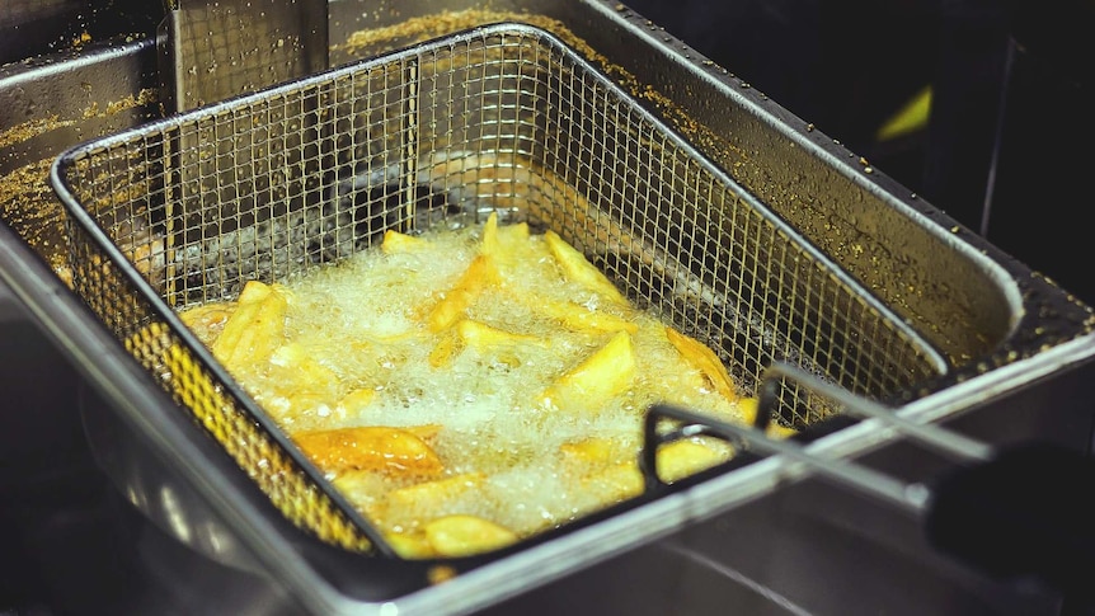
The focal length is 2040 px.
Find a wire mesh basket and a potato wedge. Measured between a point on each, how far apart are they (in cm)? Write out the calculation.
Wire mesh basket: at (428, 177), depth ≈ 72.1 cm
Potato wedge: at (370, 451), depth ≈ 59.7 cm
Difference across the image ≈ 8.9 cm
Depth difference = 72.1 - 59.7 = 12.4 cm
Total distance = √(difference across the image² + depth difference²) = √(8.9² + 12.4²) = 15.3 cm
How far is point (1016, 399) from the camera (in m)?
0.55
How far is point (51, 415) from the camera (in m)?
0.60
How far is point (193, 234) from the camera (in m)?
0.69
